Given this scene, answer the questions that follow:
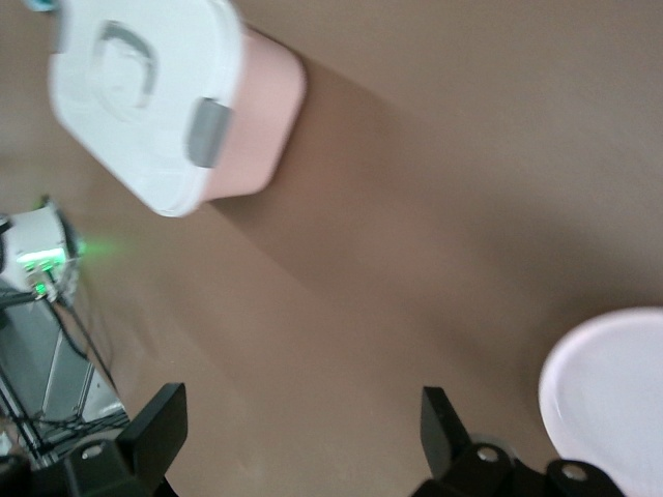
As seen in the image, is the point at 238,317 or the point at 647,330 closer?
the point at 647,330

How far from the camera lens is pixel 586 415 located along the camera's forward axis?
37.3 centimetres

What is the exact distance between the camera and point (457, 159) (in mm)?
414

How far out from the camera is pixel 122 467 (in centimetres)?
9.9

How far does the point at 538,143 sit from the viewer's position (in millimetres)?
373

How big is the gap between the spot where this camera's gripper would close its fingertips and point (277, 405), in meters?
0.473

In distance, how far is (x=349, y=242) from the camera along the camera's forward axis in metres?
0.496

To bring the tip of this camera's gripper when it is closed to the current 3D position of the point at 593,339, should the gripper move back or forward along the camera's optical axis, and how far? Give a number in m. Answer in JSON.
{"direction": "forward", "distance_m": 0.195}

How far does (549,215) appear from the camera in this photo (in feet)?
1.228

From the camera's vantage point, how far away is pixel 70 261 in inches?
35.53

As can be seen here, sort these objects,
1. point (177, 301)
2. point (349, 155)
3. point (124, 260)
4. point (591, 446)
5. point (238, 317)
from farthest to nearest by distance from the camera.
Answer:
point (124, 260), point (177, 301), point (238, 317), point (349, 155), point (591, 446)

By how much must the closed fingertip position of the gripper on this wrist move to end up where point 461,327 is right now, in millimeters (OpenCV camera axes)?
(149, 24, 269)

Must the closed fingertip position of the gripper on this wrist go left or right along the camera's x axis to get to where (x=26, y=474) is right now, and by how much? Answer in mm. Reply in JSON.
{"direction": "left", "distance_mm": 66}

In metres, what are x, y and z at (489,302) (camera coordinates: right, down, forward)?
(0.161, 0.054, 0.414)

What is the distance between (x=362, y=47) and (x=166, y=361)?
62.9 cm

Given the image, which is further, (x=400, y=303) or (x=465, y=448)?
(x=400, y=303)

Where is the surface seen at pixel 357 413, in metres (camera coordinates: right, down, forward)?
(0.031, 0.213, 0.521)

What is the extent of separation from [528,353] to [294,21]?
0.471 meters

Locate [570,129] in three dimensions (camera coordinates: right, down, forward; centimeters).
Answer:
(21.2, -10.8, 35.7)

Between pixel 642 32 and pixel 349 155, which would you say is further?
pixel 349 155

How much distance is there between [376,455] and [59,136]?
35.23 inches

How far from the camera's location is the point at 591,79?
1.131ft

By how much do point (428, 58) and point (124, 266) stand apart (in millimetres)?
666

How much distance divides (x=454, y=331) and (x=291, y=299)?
0.226 metres

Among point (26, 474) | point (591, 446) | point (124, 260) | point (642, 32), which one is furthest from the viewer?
point (124, 260)

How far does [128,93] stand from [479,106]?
385 mm

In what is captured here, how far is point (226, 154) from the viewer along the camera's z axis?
44.6cm
